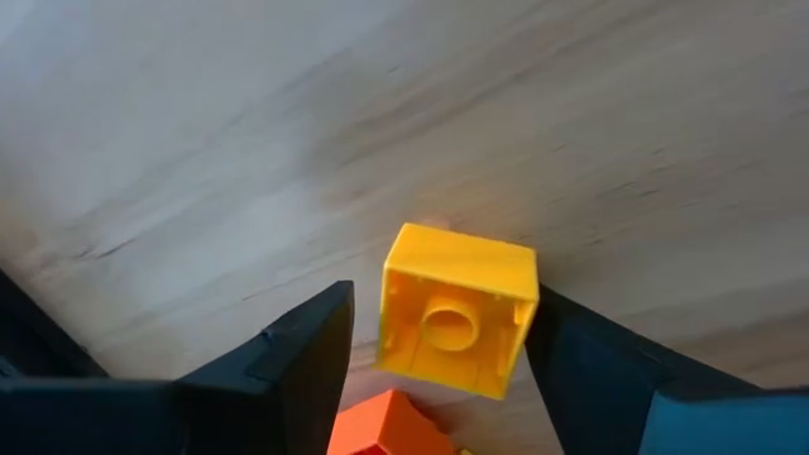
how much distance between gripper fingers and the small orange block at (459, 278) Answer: About 0.027 m.
